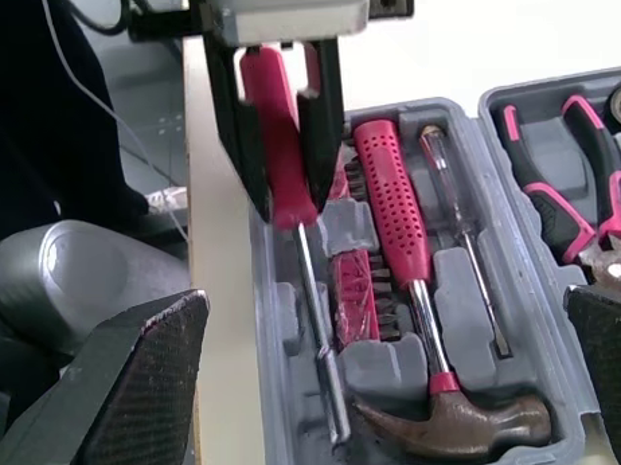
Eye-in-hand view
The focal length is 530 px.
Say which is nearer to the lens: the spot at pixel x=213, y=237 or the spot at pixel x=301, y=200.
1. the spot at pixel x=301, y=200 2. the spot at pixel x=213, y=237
1. the spot at pixel x=301, y=200

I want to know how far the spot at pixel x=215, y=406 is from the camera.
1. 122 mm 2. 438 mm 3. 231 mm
3. 231 mm

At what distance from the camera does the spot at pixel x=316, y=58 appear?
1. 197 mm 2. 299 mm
1. 197 mm

